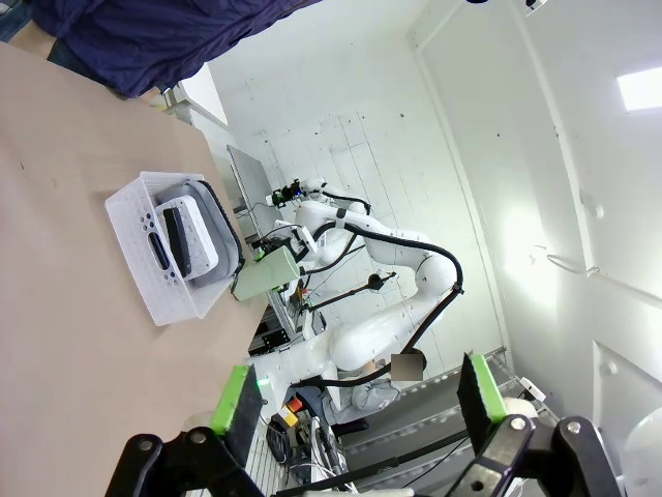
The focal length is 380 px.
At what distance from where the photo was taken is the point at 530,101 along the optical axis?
1.957 metres

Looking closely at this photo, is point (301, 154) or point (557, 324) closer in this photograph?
point (557, 324)

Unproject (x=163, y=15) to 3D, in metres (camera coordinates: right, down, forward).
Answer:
(-0.253, -0.360, 0.447)

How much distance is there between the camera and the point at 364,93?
3.276m

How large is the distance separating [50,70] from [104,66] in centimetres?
14.2

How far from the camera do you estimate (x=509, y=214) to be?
279.9cm

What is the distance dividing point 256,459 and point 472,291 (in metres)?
3.125

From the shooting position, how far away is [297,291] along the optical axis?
2265 millimetres

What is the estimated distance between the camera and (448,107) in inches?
121.58

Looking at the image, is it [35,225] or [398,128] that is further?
[398,128]

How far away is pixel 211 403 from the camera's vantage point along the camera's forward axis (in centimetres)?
55.5

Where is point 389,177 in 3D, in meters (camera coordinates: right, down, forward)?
(0.536, -0.706, 3.412)

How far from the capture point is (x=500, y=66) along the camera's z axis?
6.814 ft

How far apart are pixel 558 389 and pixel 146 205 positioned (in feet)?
11.561

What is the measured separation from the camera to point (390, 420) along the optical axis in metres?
3.274

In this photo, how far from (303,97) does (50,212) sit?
10.721ft

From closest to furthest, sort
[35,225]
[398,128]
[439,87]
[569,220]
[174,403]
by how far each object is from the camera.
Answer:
[35,225] → [174,403] → [569,220] → [439,87] → [398,128]

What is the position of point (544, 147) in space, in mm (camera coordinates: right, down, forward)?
(1324, -660, 2015)

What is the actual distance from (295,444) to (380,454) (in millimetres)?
2118

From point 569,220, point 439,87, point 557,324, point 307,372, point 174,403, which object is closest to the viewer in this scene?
point 174,403

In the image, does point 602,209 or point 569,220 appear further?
point 569,220

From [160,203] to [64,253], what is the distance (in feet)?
0.973

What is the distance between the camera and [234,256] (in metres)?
0.663
